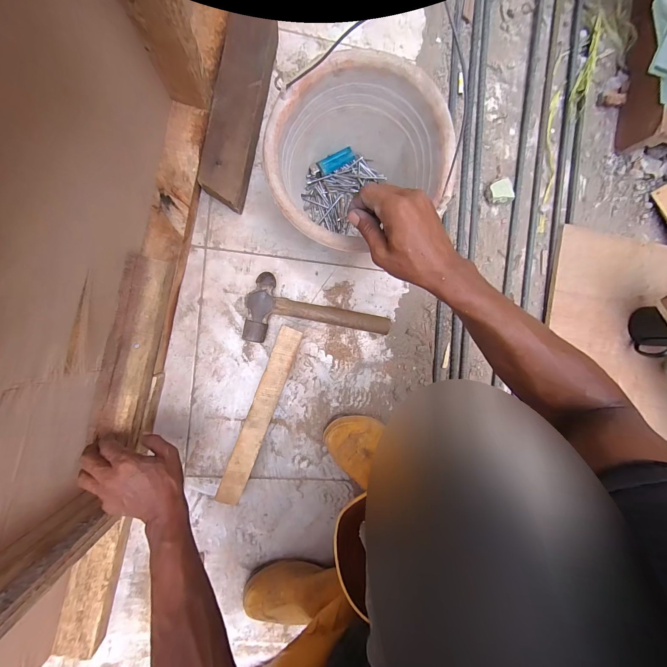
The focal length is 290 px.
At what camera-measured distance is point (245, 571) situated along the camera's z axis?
1.707ft

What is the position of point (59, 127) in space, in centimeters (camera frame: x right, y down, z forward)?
(-26.4, -19.9, 27.7)

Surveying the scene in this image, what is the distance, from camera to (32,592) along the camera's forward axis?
30.3 cm

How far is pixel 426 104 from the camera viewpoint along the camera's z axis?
387 millimetres

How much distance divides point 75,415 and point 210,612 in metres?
0.297

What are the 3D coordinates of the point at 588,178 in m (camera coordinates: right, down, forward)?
(0.530, -0.322, 0.598)

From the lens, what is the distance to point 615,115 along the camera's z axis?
606 millimetres

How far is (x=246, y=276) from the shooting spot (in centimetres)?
50.8

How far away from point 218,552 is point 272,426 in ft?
0.791

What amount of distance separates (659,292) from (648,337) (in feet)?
0.354

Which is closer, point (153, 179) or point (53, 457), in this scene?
point (53, 457)

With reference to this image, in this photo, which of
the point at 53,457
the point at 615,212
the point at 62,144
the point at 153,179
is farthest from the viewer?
the point at 615,212

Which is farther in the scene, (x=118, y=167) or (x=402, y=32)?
(x=402, y=32)

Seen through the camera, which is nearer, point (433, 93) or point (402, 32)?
point (433, 93)

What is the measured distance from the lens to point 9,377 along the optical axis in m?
0.283

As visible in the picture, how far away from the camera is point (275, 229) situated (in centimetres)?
51.5

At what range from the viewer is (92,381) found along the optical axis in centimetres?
40.3

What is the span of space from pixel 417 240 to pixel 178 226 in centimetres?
38.6

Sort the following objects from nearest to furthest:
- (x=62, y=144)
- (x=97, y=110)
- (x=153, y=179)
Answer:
(x=62, y=144) < (x=97, y=110) < (x=153, y=179)

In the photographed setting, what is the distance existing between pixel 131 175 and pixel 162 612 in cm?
52.6

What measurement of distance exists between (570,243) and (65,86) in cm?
79.2

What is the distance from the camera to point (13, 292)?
0.861 ft

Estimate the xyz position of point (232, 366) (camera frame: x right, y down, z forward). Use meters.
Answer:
(-0.179, 0.059, 0.510)
